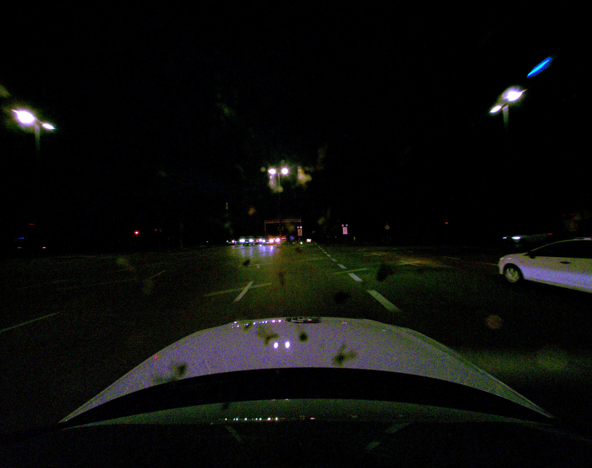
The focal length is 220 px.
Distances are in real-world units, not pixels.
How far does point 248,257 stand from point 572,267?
50.4 feet

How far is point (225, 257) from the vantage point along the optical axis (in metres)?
16.6

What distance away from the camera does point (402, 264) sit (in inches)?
436

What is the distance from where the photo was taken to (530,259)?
19.9 feet

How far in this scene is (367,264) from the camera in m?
11.6

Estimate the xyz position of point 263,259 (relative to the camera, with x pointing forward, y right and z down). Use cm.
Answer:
(1495, -248, 176)

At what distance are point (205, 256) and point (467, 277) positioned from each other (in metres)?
17.6

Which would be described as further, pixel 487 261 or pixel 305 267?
pixel 487 261

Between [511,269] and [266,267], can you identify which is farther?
[266,267]

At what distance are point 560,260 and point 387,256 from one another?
10084 mm

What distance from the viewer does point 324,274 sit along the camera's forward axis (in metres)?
8.73

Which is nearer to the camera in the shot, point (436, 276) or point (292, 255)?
point (436, 276)

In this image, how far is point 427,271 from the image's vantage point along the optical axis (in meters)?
9.10

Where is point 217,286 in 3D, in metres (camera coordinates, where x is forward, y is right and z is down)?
(6.86, -2.55, 1.64)

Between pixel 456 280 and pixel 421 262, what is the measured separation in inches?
200

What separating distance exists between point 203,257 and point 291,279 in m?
11.7

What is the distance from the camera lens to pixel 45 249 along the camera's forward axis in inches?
1192

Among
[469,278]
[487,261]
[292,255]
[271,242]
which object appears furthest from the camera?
[271,242]

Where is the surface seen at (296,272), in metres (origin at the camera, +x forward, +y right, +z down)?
(9.24, -0.17, 1.64)

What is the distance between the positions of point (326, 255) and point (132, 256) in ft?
53.6

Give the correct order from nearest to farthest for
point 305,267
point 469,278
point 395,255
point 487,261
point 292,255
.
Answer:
point 469,278, point 305,267, point 487,261, point 395,255, point 292,255

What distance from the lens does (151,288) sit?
22.0 feet

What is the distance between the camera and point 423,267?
9.99 metres
